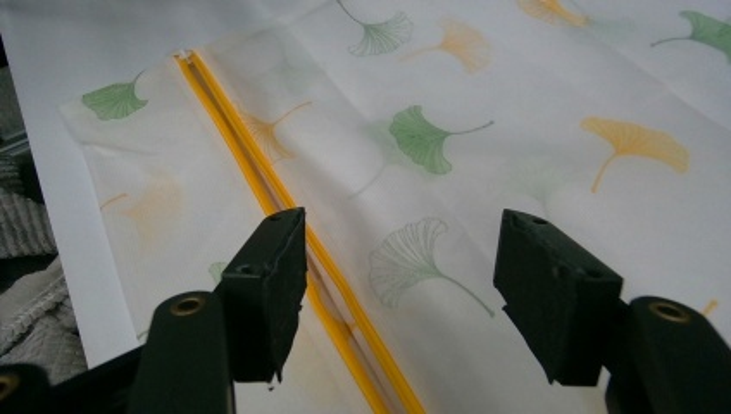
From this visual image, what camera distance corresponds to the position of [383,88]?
245mm

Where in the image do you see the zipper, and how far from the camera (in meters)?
[261, 181], 0.213 meters

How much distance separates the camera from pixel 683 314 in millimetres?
62

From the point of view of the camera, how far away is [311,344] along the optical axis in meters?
0.169

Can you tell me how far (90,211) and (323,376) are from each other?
16.3cm

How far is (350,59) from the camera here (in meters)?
0.261

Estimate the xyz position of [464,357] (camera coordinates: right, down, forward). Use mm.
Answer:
(43, 66, 163)

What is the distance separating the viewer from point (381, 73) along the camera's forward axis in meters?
0.252

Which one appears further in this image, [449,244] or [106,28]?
[106,28]

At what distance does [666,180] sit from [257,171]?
0.738ft

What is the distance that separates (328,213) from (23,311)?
20.0 centimetres

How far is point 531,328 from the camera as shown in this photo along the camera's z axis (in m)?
0.082

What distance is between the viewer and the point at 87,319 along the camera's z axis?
182 millimetres

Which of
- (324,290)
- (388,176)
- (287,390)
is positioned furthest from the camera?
(388,176)

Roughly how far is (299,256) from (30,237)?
282mm

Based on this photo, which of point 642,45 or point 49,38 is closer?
point 642,45

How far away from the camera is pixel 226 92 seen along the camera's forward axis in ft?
0.823

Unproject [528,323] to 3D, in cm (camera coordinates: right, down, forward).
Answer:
(3.7, 2.6, 8.3)
